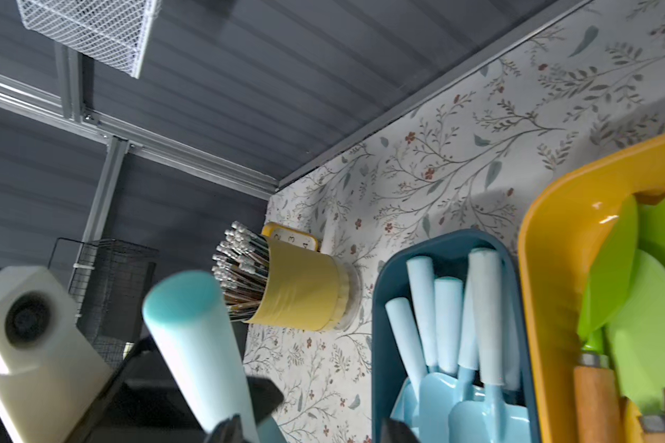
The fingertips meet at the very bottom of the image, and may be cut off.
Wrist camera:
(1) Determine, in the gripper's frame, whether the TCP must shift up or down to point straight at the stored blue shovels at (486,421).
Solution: It's down in the gripper's frame.
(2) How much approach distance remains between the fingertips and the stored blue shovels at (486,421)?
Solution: 5.2in ahead.
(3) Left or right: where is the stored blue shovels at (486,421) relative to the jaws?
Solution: Right, I think.
